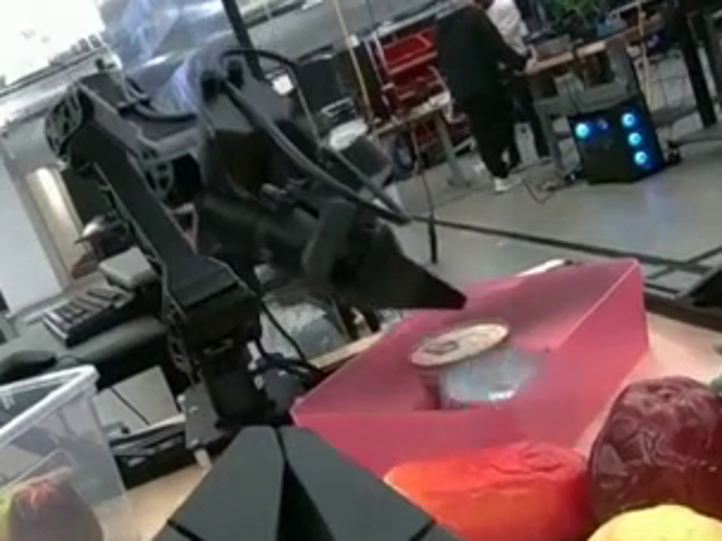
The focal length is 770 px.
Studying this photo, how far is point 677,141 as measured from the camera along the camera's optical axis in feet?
15.983

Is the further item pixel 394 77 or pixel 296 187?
pixel 394 77

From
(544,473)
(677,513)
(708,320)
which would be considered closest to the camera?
(677,513)

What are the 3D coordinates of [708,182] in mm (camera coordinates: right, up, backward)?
(1649, 415, -4222)

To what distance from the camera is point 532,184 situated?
5.402 meters

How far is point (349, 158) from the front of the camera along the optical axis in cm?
58.1

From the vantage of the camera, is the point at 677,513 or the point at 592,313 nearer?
the point at 677,513

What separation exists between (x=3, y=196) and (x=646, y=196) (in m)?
3.509

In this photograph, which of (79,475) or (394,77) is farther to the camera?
(394,77)

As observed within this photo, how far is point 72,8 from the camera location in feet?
14.492

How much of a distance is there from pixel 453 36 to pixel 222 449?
4.483 m

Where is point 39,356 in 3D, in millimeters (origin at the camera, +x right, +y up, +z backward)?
(-490, -129, -1117)

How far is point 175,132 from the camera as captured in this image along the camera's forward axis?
658mm

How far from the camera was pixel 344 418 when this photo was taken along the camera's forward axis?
0.527 metres

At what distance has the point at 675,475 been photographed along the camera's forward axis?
14.66 inches

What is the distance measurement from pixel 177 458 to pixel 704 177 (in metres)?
4.116

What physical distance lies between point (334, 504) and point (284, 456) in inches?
0.55

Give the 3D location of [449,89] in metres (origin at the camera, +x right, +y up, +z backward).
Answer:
(0.502, 1.097, -5.034)

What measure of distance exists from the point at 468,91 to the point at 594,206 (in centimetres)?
107.7

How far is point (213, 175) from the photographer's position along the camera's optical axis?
1.858 feet

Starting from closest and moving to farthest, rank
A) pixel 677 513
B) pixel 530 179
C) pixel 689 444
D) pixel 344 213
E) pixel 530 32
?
pixel 677 513
pixel 689 444
pixel 344 213
pixel 530 32
pixel 530 179

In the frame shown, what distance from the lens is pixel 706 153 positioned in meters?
4.747

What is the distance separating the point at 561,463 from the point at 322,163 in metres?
0.261
